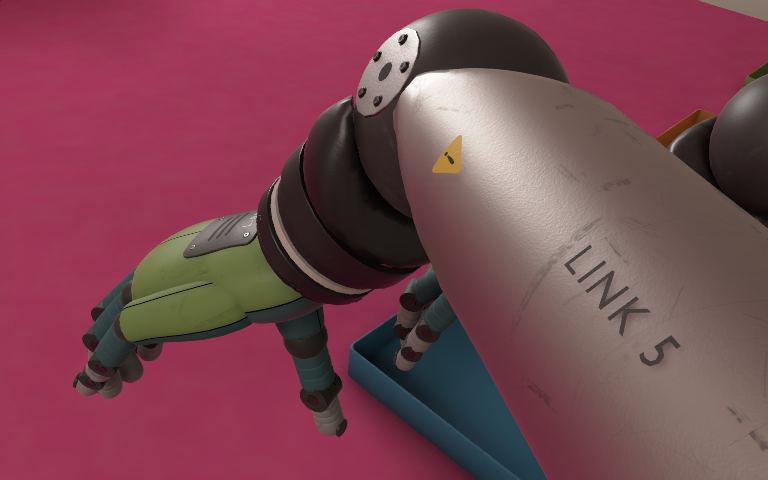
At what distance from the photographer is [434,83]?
0.608 ft

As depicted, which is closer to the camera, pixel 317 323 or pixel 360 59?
pixel 317 323

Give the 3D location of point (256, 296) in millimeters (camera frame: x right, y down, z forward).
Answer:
(-50, 22, 264)

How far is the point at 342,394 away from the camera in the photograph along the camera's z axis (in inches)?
25.69

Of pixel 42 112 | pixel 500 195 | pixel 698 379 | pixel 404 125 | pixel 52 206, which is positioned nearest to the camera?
pixel 698 379

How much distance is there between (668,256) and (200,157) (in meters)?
0.923

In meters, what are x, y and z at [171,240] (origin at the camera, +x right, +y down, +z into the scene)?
(-0.099, 0.000, 0.315)

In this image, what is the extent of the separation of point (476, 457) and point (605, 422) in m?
0.498

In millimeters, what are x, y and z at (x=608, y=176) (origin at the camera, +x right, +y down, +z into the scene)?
(45, -13, 135)

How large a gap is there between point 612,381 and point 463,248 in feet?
0.173

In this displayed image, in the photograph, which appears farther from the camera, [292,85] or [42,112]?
[292,85]

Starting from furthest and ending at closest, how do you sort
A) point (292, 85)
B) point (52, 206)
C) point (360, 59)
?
point (360, 59)
point (292, 85)
point (52, 206)

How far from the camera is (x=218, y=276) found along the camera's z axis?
0.272 meters

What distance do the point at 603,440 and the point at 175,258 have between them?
0.228 m

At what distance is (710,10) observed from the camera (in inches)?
73.87

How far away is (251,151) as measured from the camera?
3.290 feet

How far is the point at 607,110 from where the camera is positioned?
16.2 cm

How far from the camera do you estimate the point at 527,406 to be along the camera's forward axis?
0.416 ft

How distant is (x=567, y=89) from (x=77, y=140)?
0.952m

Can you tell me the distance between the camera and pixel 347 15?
1.530 meters

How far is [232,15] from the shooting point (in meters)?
1.454

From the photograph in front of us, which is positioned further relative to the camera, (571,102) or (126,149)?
(126,149)

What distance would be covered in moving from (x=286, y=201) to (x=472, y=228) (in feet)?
0.350
